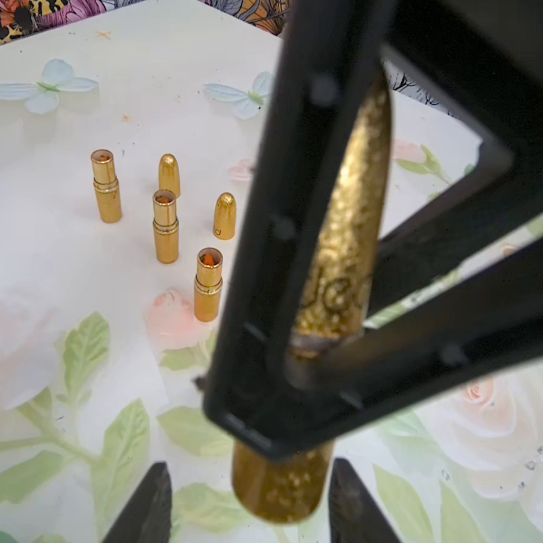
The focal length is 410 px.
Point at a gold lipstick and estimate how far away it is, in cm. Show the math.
Position in the image: (107, 187)
Endpoints: (99, 149), (113, 222)
Span in pixels = sqrt((113 - 99)^2 + (222 - 149)^2) = 74 px
Actual span: about 6.0 cm
Depth = focal length * actual span / span in pixels = 410 * 6.0 / 74 = 33.2 cm
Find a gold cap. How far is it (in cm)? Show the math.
Position in the image: (227, 208)
Endpoints: (223, 239), (227, 192)
Span in pixels = sqrt((227 - 223)^2 + (239 - 192)^2) = 47 px
Actual span: about 4.0 cm
Depth = focal length * actual span / span in pixels = 410 * 4.0 / 47 = 34.9 cm
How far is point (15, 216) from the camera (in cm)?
34.6
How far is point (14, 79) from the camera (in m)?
0.475
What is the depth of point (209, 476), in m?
0.239
